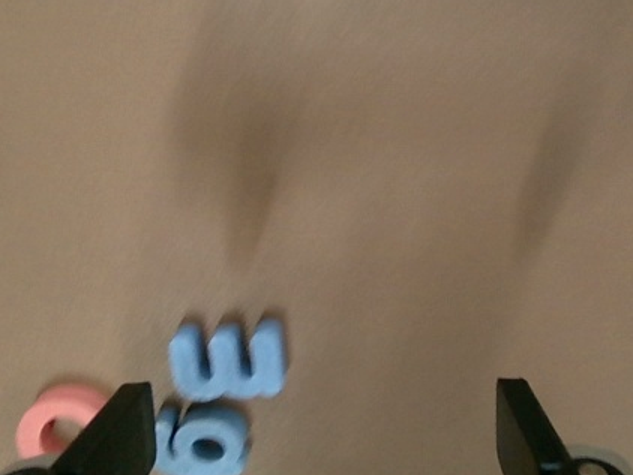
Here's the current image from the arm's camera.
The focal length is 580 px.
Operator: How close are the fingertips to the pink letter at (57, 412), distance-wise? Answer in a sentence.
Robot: The pink letter at (57, 412) sits 9.9 cm from the gripper's fingertips.
